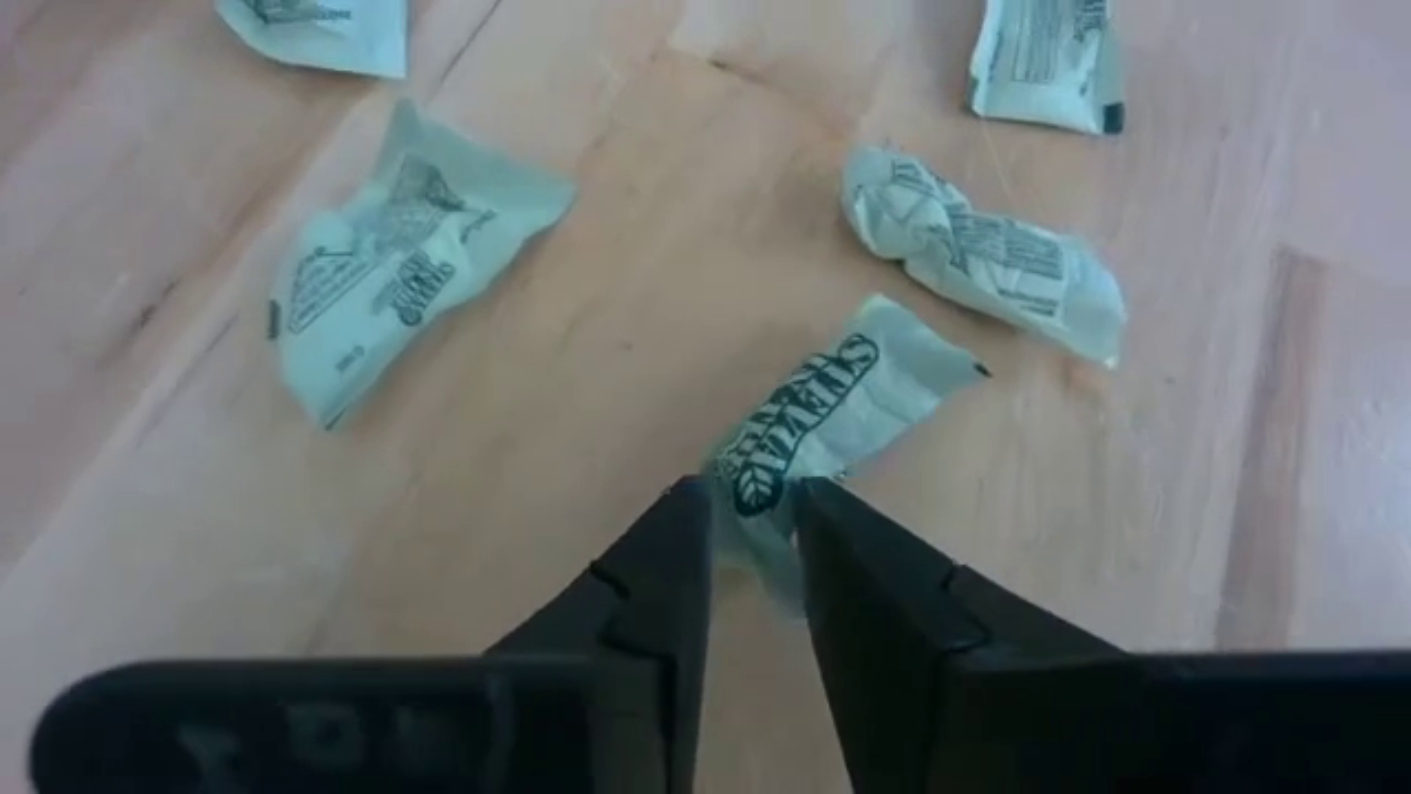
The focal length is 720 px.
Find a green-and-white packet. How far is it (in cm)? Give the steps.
Position in the image: (393, 256)
Edge pixels: (278, 348), (489, 150)
Size in the image = √((489 − 278)² + (348 − 150)²) = 289 px
True size ≈ 5.0 cm
Distance = focal length × true size ÷ size in the image = 720 × 5.0 ÷ 289 = 12.5 cm
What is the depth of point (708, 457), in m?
0.119
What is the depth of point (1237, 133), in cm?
15.2
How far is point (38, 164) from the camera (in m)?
0.125
